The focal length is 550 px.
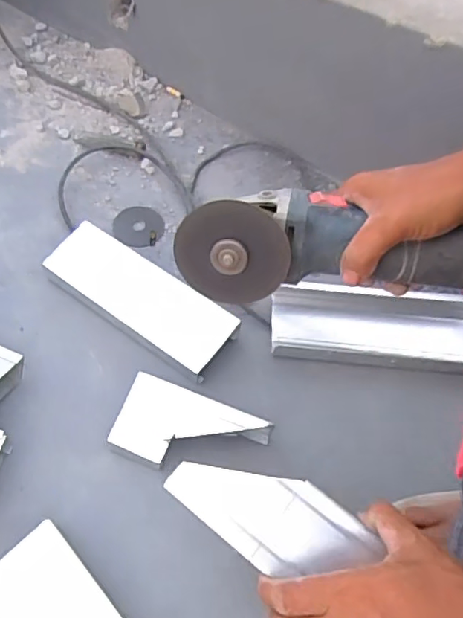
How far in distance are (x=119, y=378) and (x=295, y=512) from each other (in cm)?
21.9

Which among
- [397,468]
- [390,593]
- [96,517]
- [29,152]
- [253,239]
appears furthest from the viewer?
[29,152]

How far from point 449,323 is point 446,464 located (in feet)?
0.549

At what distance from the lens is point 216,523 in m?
0.435

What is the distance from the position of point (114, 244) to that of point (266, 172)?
0.259 meters

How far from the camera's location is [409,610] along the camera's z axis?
0.367 m

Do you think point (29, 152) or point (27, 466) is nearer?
point (27, 466)

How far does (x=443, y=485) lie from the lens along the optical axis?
1.775 ft

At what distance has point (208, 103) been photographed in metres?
0.829

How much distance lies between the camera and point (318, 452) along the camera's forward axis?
0.557 metres

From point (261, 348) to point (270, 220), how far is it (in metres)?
0.199

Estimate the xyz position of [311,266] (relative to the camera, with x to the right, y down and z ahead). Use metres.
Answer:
(0.061, -0.035, 0.458)

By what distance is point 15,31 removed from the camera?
2.917 ft

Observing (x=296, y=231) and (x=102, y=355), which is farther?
(x=102, y=355)

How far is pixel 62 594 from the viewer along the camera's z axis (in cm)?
42.3

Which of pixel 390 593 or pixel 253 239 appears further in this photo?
pixel 253 239

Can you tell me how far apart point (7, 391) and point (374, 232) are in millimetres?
368

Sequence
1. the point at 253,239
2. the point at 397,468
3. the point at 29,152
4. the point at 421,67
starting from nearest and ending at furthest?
the point at 253,239, the point at 397,468, the point at 421,67, the point at 29,152

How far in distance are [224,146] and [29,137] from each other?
281mm

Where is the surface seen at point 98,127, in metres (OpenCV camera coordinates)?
(-0.197, -0.267, 0.773)

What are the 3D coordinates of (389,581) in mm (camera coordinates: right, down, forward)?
(97, 174, 379)

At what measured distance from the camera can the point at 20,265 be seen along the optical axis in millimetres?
628

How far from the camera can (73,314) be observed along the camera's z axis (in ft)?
1.960
